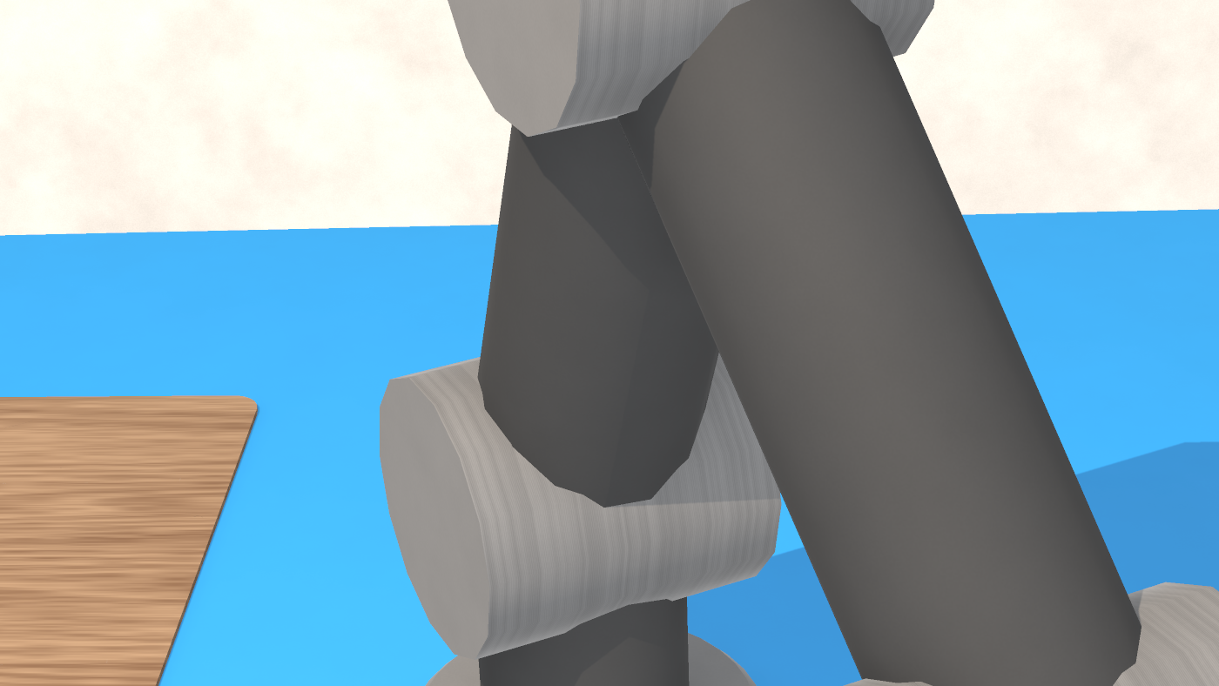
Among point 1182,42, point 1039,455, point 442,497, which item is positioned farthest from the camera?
point 1182,42

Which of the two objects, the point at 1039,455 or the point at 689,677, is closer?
the point at 1039,455

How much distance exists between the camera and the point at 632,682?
3.027ft

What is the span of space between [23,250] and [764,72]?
2.866 ft

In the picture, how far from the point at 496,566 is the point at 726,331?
180mm

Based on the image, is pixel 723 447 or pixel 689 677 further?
pixel 689 677

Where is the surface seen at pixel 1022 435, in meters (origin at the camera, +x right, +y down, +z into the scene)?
(0.119, 0.027, 0.703)

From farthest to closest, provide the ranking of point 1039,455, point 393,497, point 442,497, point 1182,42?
point 1182,42 > point 393,497 > point 442,497 > point 1039,455

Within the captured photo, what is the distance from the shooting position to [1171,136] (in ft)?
5.094

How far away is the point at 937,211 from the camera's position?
706 mm

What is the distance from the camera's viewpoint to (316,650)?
1079mm

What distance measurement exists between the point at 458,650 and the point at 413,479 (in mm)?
66

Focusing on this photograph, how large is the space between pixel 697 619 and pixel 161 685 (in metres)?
0.238

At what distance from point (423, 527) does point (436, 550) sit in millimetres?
13

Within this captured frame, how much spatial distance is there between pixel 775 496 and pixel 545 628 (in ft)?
0.321

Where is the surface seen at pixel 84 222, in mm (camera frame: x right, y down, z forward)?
(-345, -79, 1599)

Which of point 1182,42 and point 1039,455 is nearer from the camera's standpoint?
point 1039,455

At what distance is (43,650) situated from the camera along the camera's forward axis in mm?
1081

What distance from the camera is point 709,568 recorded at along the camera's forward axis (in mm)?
906

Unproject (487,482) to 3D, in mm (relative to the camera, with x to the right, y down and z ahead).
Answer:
(-43, 49, 857)

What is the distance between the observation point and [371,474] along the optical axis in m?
1.215

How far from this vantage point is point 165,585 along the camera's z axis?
3.692 ft

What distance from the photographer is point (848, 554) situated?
706mm
